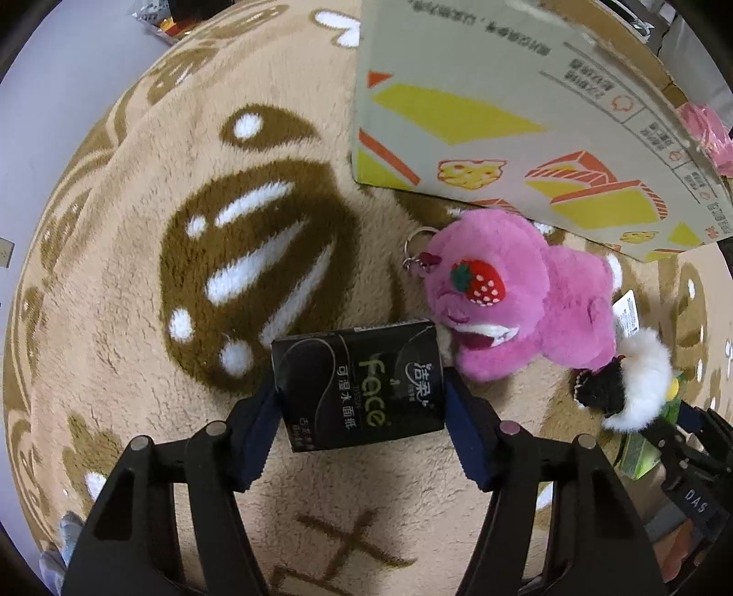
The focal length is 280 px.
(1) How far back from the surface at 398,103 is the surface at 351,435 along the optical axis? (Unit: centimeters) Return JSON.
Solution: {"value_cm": 2.7}
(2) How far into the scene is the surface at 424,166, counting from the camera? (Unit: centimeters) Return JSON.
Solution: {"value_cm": 10.7}
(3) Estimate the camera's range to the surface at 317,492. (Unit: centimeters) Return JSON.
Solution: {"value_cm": 11.5}
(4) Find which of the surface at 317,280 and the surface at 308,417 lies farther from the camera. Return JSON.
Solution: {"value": "surface at 317,280"}
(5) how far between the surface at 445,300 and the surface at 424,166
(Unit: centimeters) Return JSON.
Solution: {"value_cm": 5.6}
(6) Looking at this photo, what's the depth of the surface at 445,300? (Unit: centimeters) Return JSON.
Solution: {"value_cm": 10.3}
